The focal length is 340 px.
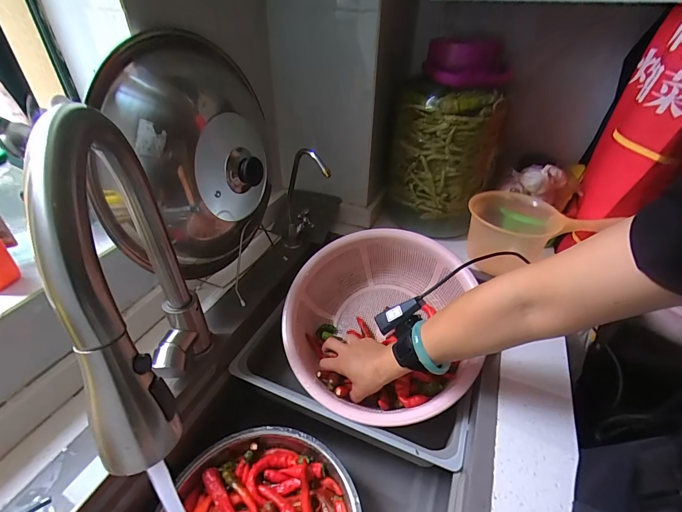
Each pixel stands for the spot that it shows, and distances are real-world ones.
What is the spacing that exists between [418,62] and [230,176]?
25.87 inches

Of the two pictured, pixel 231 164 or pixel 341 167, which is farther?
pixel 341 167

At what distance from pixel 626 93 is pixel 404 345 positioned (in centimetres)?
58.5

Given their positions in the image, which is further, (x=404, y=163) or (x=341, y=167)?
(x=341, y=167)

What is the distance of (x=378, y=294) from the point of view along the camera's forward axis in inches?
26.31

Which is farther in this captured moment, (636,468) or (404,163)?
(404,163)

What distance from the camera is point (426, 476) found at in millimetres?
547

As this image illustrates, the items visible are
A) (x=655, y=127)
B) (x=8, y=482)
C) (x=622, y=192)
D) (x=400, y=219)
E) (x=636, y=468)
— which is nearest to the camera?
(x=636, y=468)

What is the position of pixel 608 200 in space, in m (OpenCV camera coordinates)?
(0.448, -0.093, 0.575)

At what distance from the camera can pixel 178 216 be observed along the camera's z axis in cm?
50.9

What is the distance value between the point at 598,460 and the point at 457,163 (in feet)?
1.557

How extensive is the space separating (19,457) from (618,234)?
0.632m

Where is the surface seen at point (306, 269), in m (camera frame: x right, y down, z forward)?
(-0.060, 0.024, 0.594)

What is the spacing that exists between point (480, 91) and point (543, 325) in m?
0.421

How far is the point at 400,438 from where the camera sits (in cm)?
45.5

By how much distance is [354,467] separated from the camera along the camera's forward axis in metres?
0.565

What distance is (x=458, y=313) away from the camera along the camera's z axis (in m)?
0.380

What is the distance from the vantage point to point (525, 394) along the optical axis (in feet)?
1.517

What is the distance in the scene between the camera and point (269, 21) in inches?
23.29

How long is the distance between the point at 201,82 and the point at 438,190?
0.447m

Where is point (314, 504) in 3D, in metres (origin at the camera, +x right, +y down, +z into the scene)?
(-0.035, 0.330, 0.454)

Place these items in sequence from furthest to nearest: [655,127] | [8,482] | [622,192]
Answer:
1. [622,192]
2. [655,127]
3. [8,482]

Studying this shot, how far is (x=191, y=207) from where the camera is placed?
51.3cm
